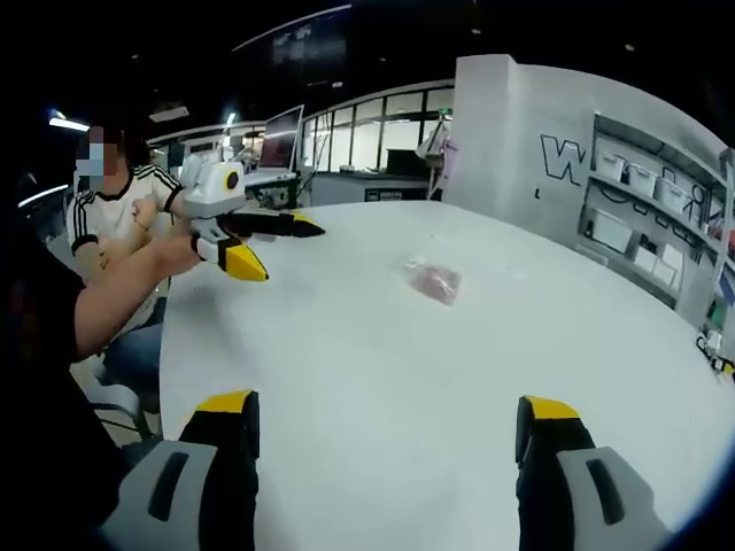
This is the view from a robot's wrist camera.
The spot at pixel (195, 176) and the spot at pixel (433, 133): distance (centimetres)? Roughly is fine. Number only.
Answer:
271
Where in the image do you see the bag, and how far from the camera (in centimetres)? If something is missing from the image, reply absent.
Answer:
(433, 282), 38 centimeters
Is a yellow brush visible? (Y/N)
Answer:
N
